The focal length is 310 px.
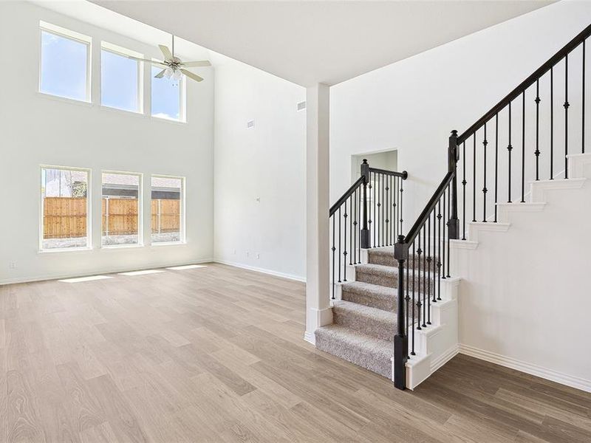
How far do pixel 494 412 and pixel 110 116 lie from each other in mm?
8681

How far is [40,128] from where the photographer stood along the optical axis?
6665mm

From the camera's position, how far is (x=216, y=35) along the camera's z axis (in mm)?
2418

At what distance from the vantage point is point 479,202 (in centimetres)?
383

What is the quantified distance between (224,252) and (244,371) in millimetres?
6271

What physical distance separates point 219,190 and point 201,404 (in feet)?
23.7

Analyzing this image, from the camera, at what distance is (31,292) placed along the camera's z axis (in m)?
5.75

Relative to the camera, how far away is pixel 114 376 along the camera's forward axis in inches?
107

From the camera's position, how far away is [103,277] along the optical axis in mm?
6956

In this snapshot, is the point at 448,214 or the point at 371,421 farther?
the point at 448,214

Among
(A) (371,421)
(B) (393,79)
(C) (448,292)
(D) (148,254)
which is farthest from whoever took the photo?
(D) (148,254)

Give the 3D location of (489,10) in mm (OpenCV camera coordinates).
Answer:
(1294, -1405, 2033)

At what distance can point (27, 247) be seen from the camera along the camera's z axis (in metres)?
6.57

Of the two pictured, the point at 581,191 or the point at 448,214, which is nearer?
the point at 581,191

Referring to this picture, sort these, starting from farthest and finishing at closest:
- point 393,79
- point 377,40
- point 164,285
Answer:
point 164,285 > point 393,79 > point 377,40

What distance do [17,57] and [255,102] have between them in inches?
184

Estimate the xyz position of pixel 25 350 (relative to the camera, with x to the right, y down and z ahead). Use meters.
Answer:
(-2.71, 1.30, 3.28)

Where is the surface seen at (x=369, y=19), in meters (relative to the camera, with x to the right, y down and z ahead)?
(0.52, -1.41, 2.17)

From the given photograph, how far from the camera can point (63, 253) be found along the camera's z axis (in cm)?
698

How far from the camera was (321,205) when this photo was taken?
3362mm

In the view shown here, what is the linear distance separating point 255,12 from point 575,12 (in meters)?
3.50

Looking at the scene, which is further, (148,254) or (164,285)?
(148,254)

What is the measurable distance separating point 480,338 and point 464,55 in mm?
3486
